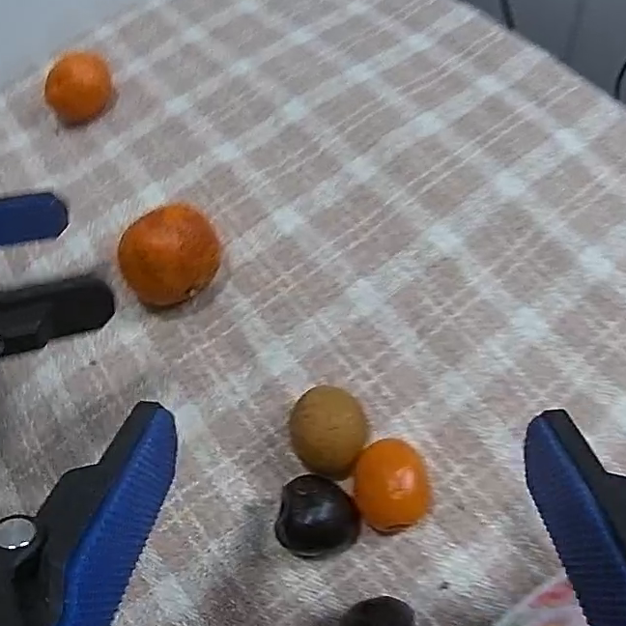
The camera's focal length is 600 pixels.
Q1. In the camera's view, should the gripper head right or left to get from the small orange fruit at [172, 250] to the small round brown fruit at [327, 425]?
A) right B) left
A1. A)

Q2. Which way would a fan aimed from the small round brown fruit at [327, 425] at the small orange fruit at [172, 250] push the air, left or right as seen by the camera?
A) left B) right
A2. A)

